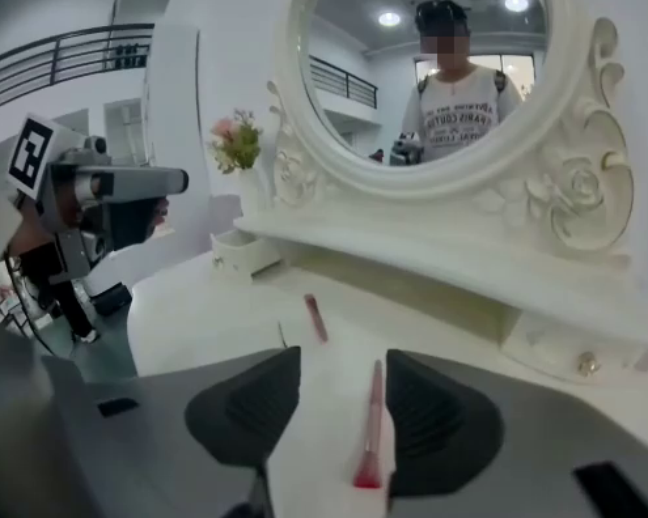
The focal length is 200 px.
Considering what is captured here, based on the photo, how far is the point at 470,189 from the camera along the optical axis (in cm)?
20.8

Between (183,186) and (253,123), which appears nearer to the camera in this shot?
(183,186)

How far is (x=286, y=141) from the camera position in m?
0.415

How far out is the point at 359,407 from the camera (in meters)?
0.154

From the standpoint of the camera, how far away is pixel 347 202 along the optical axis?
1.205ft

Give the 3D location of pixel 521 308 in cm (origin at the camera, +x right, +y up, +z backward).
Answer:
(17.8, -4.7, -12.7)

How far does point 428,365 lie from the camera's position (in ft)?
0.242

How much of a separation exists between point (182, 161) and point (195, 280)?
2.664 ft

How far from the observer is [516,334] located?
142 mm

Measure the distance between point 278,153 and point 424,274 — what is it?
1.428 ft

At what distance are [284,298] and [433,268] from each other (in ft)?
0.749

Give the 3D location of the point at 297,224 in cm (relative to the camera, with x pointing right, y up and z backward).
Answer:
(-5.2, 6.8, -38.5)

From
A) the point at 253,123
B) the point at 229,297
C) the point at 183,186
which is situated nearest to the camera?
the point at 183,186

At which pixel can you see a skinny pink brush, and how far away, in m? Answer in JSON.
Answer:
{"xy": [372, 429], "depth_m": 0.134}

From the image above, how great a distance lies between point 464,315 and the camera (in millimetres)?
228

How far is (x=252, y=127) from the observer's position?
412 mm

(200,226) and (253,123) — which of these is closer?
(253,123)

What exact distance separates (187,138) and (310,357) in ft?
3.818
